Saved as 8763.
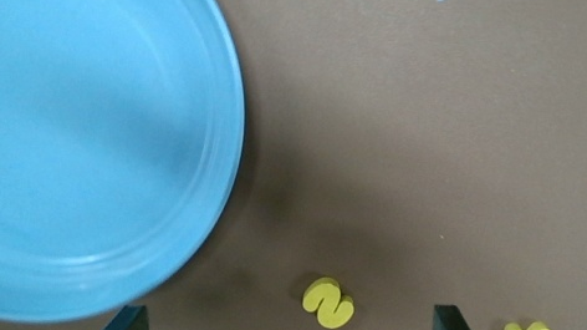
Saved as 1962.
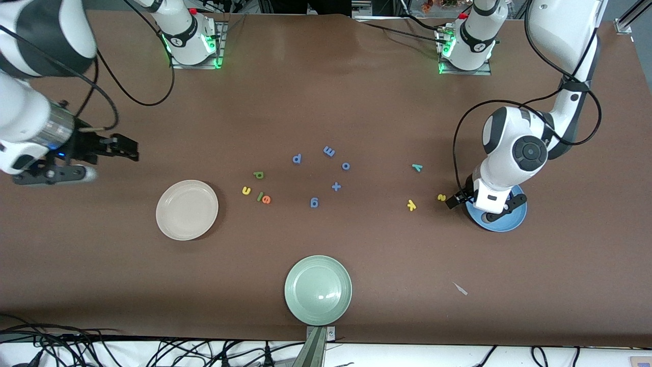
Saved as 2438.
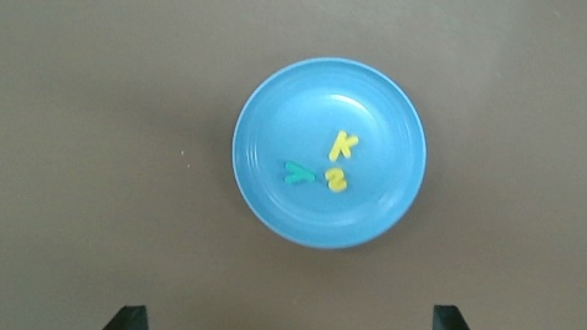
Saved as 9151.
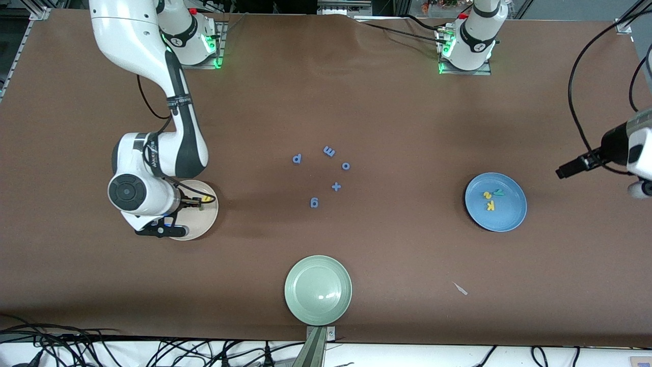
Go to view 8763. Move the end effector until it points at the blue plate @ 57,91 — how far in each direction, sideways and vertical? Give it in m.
In its own frame, the gripper should go toward the blue plate @ 57,91 by 0.117 m left and 0.076 m up.
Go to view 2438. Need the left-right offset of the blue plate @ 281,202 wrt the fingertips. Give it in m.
The side-to-side move that centers the gripper on the blue plate @ 281,202 is 0.034 m left.
